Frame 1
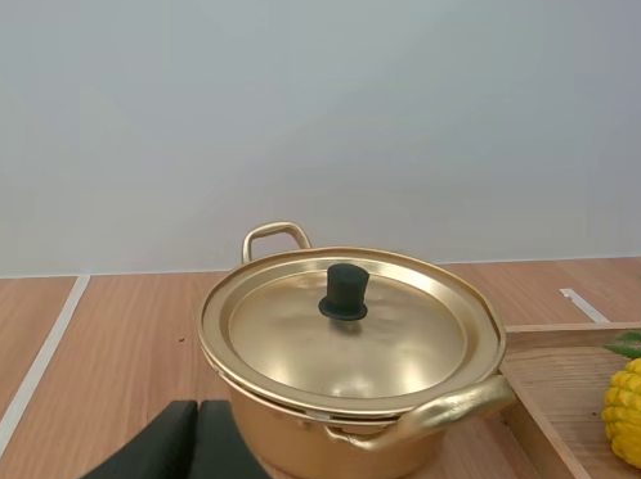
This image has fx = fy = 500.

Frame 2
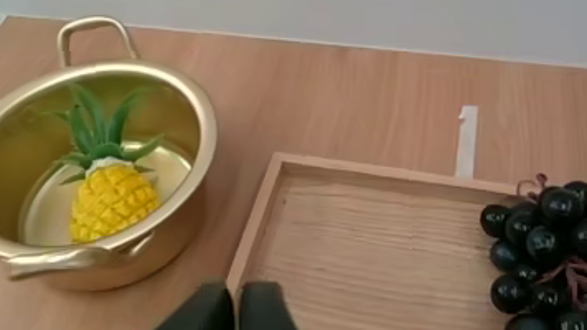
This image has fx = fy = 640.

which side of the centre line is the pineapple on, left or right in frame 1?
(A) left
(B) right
(B)
